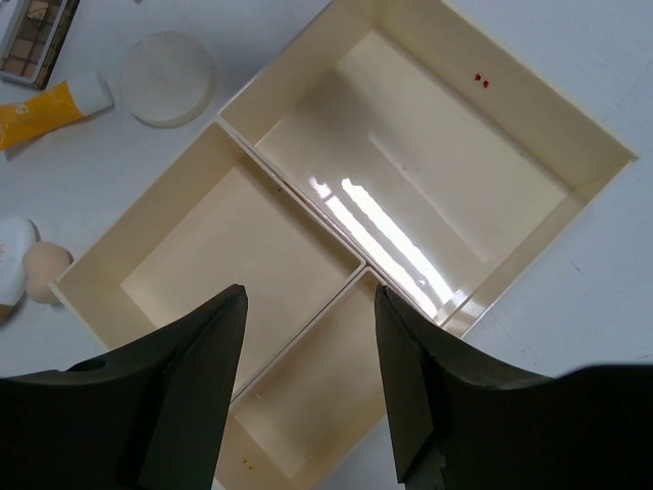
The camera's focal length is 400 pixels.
**Question:** Is it more than 6 inches from the camera to the point at [33, 252]?
**Answer:** Yes.

**Question:** How far off is the point at [114, 39] from the point at [410, 330]?
**Answer:** About 16.6 inches apart.

**Question:** In this image, which is closer: the point at [169, 467] or the point at [321, 207]?
**Answer:** The closer one is the point at [169, 467].

**Question:** Please report the distance between the lens and the point at [358, 137].
**Answer:** I'd estimate 13.2 inches.

**Question:** Is the distance from the camera to the point at [410, 330] smaller than the distance from the camera to the point at [114, 39]?
**Answer:** Yes.

**Question:** Depth estimate for the point at [496, 175], please.
**Answer:** I'd say 12.6 inches.

**Question:** What's the length of the vector from the point at [358, 137] to the point at [496, 175]?
**Answer:** I get 4.6 inches.

